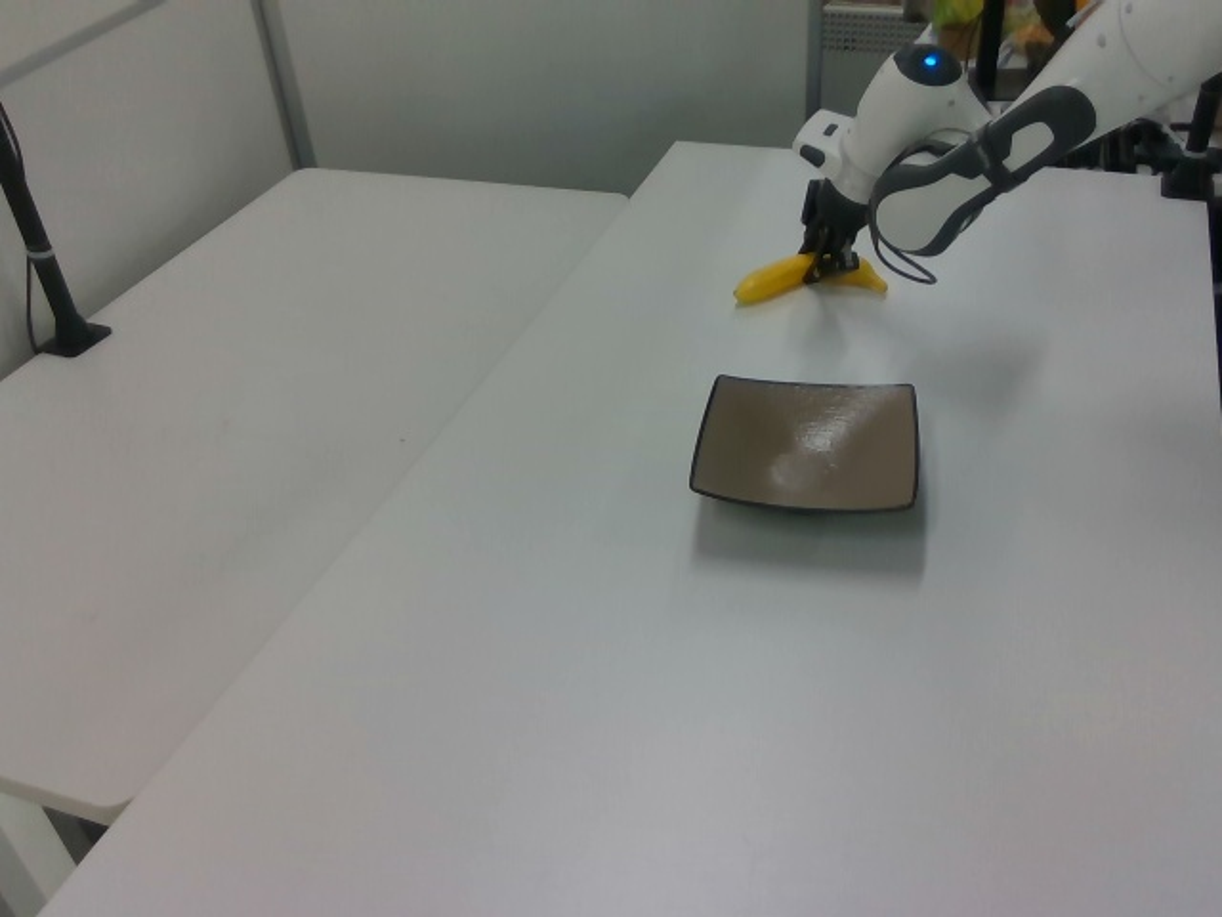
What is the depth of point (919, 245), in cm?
120.2
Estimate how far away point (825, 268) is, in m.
1.445
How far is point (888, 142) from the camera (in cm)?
124.9
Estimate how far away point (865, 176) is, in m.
1.300
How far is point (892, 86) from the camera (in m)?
1.206
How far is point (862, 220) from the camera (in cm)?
137.7
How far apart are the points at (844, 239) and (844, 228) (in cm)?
1.8
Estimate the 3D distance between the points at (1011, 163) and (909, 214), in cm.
11.7
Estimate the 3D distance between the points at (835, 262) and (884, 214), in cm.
21.7
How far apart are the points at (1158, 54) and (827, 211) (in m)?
0.447
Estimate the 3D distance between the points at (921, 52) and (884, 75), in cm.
4.3
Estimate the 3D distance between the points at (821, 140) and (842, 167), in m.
0.041
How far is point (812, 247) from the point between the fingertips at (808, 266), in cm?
2.5
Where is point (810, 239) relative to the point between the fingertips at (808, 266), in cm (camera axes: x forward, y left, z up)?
-2.6, 0.2, 3.0
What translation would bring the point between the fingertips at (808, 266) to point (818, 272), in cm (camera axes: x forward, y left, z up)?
-3.8, -0.6, -1.3
